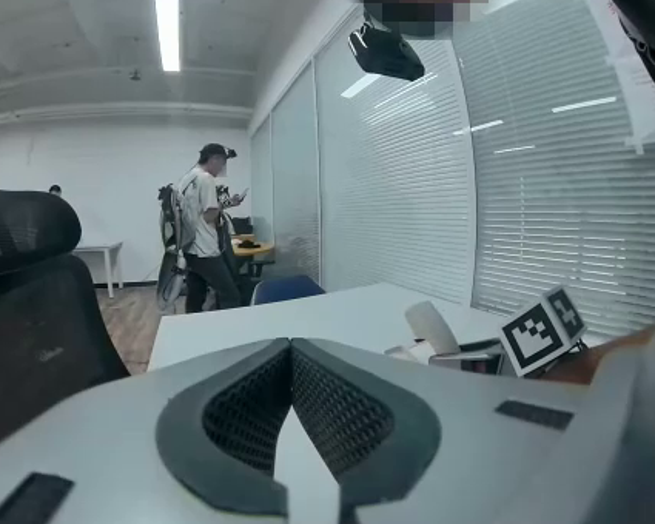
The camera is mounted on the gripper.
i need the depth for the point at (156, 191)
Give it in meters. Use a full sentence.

Seen from the camera, the point at (156, 191) lies at a depth of 2.933 meters.

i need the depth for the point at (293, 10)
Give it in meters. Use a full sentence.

Seen from the camera, the point at (293, 10) lies at a depth of 1.498 meters.

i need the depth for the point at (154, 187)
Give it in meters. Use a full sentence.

Seen from the camera, the point at (154, 187) lies at a depth of 2.904 meters.

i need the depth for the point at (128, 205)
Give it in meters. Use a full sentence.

Seen from the camera, the point at (128, 205) lies at a depth of 2.751 meters.

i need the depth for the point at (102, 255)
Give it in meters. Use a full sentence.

Seen from the camera, the point at (102, 255) lies at a depth of 2.646 meters.

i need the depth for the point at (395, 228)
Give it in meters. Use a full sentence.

Seen from the camera, the point at (395, 228) lies at a depth of 1.109 meters.

